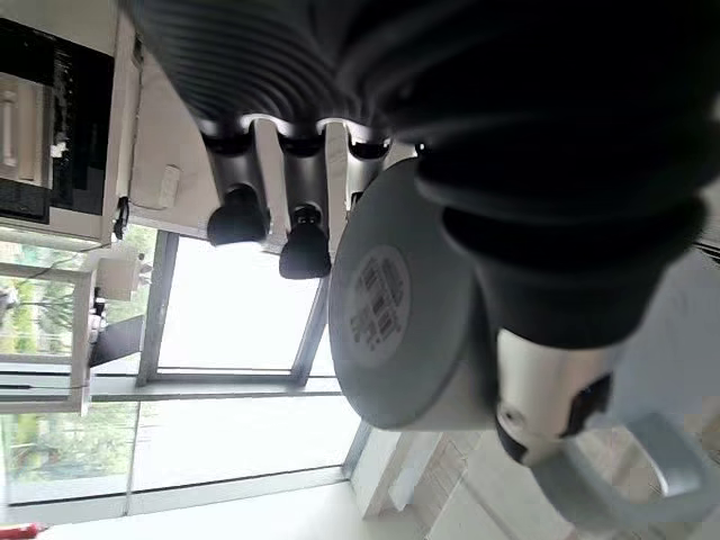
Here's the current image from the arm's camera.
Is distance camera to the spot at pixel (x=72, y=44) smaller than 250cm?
Yes.
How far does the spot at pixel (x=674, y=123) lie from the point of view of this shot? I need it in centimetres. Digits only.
4.7
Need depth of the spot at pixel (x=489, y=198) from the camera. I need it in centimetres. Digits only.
6.1
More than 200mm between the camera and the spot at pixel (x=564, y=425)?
No.
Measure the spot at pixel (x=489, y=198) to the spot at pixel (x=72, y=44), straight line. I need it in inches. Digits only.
64.6
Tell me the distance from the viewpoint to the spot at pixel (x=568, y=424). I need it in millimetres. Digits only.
80
